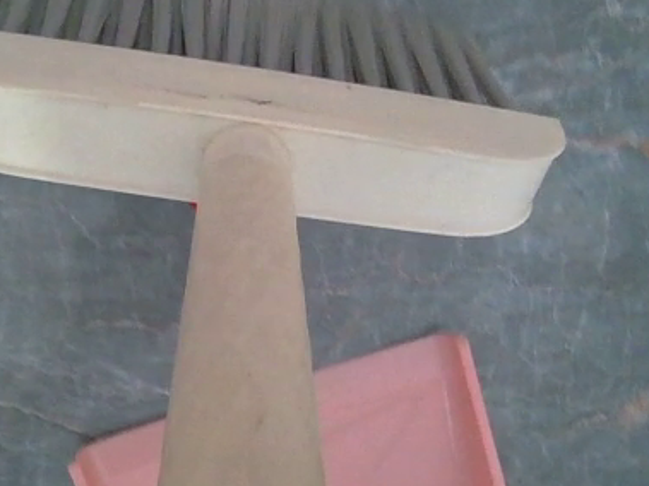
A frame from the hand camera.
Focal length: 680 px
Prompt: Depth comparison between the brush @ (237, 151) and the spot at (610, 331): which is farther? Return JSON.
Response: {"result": "spot at (610, 331)"}

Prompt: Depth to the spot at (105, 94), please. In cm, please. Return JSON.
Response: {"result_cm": 14.1}

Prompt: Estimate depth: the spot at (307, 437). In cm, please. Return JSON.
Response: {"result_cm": 8.9}

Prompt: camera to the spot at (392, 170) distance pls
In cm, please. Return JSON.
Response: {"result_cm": 15.8}

